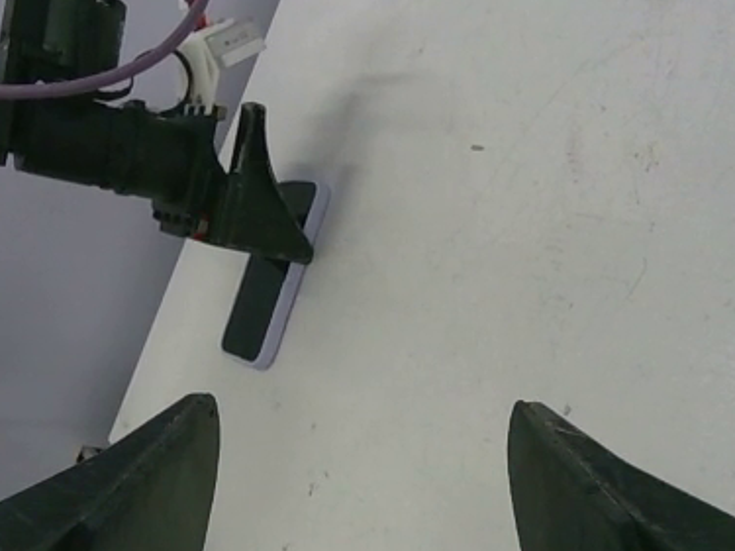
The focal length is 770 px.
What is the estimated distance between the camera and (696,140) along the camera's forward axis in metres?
0.350

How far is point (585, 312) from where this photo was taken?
0.366 meters

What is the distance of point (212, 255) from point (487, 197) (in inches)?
13.79

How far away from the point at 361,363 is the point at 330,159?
18.9cm

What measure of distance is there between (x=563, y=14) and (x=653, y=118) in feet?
0.363

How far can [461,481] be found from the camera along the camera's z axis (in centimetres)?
39.0

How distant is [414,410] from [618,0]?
249 mm

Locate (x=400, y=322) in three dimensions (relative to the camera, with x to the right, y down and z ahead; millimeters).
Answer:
(21, 29, 474)

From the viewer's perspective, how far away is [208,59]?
1.736ft

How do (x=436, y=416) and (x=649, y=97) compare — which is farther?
(x=436, y=416)

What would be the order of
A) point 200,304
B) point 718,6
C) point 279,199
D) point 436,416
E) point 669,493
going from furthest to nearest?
point 200,304
point 279,199
point 436,416
point 718,6
point 669,493

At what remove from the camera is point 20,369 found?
0.778 metres

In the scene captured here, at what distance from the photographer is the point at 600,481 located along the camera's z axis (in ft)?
0.324

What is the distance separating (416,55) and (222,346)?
273 mm

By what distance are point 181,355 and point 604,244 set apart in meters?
0.452

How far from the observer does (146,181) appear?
50.6cm

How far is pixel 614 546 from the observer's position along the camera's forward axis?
84 mm

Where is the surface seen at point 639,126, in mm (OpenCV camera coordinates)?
(133, -72, 378)

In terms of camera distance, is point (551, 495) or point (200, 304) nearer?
point (551, 495)

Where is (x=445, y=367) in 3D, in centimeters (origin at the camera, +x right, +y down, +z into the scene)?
(4.4, 5.2, 42.9)

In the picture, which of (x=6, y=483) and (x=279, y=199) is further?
(x=6, y=483)

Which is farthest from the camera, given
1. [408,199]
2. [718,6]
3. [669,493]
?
[408,199]

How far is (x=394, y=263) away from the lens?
0.498 m
